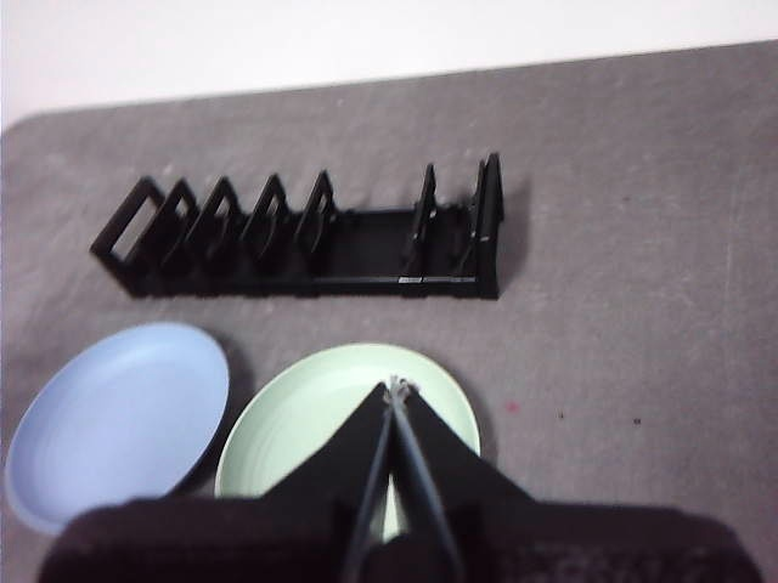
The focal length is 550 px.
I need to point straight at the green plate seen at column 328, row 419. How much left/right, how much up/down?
left: 5.8 centimeters / down: 19.8 centimeters
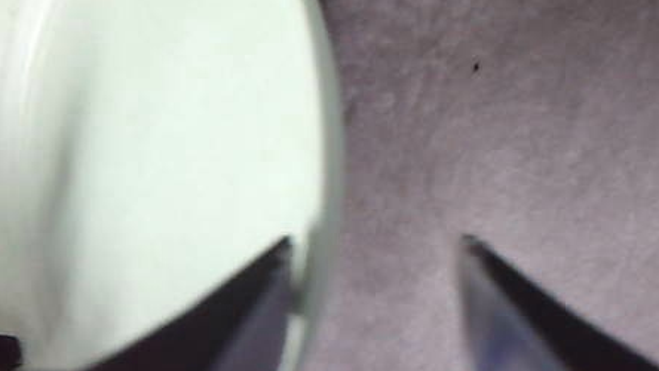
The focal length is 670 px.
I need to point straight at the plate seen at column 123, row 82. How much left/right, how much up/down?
left: 8.8 centimeters / up: 0.4 centimeters
